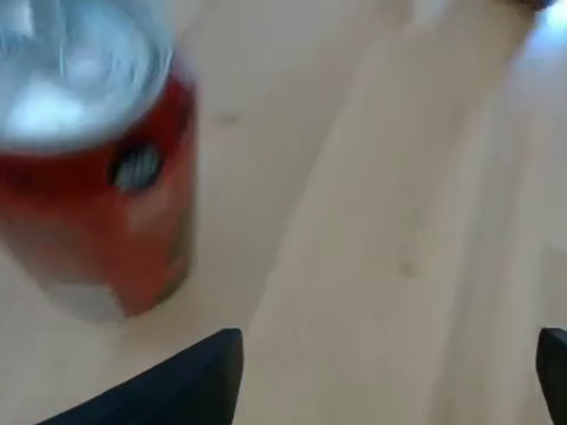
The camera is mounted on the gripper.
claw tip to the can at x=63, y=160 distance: 3.2in.
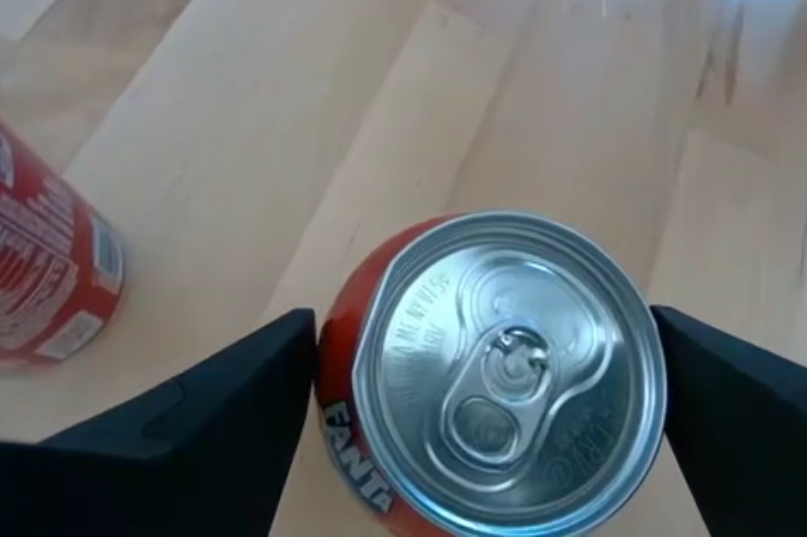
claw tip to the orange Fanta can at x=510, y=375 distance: 0.6in.
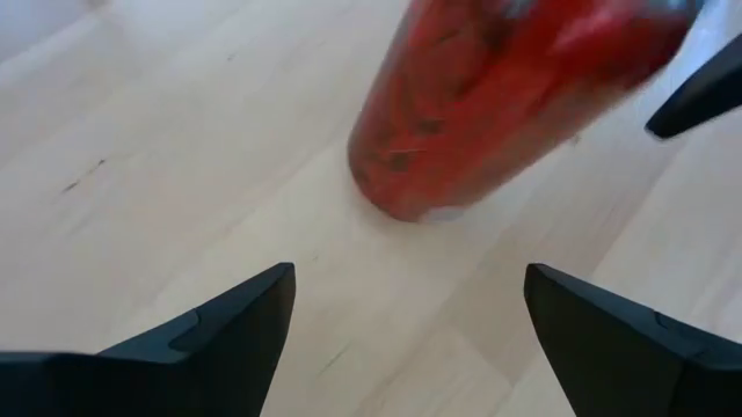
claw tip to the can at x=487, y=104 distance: 2.1in.
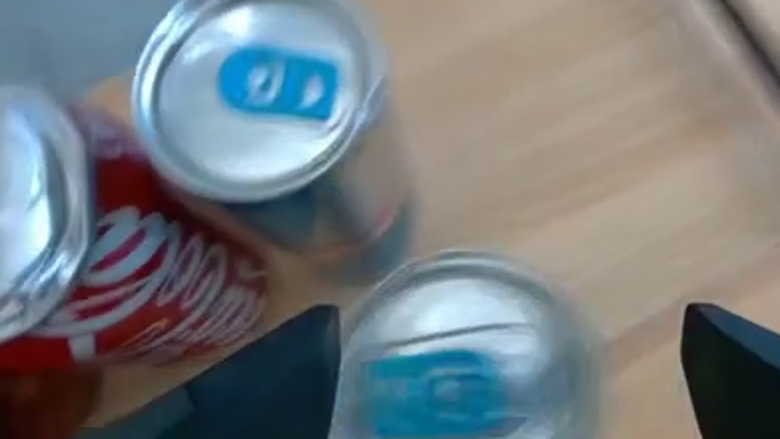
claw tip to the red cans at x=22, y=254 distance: 4.0in.
